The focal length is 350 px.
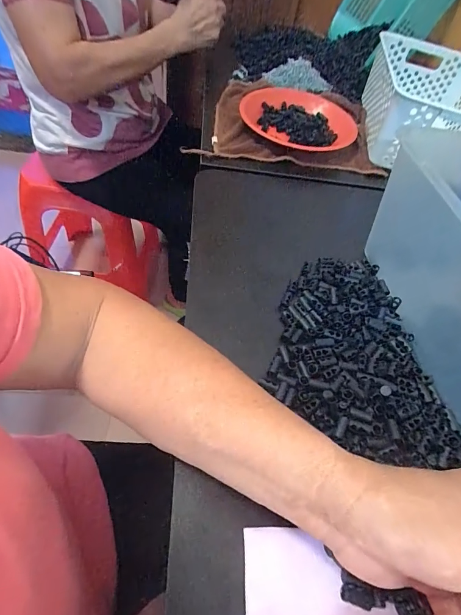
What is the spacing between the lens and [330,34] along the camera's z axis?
41.85 inches

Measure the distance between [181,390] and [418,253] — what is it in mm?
366

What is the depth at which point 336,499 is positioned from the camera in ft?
0.611

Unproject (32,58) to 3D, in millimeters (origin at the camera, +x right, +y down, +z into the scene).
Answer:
(-320, -400, 565)

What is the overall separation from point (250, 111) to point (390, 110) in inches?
8.71

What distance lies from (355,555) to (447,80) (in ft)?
2.902

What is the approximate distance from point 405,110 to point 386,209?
8.04 inches

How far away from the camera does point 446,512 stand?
0.172 meters

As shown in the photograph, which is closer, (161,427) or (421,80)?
(161,427)

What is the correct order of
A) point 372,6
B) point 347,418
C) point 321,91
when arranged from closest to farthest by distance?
point 347,418 < point 321,91 < point 372,6

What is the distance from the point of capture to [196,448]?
228 millimetres

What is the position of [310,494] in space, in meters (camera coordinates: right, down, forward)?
(0.044, 0.104, 0.195)

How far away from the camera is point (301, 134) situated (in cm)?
60.2

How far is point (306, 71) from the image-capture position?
28.49 inches

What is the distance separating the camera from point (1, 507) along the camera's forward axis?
0.199m

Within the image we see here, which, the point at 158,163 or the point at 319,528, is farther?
the point at 158,163

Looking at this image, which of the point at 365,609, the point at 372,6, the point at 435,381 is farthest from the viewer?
the point at 372,6

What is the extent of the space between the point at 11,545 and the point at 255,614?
0.495 ft

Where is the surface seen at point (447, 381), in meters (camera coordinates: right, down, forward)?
(0.203, 0.069, 0.329)

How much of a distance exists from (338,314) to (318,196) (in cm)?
29.7

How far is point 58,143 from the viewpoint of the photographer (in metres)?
0.765

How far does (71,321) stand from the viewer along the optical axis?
253 mm

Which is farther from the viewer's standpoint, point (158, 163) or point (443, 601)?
point (158, 163)
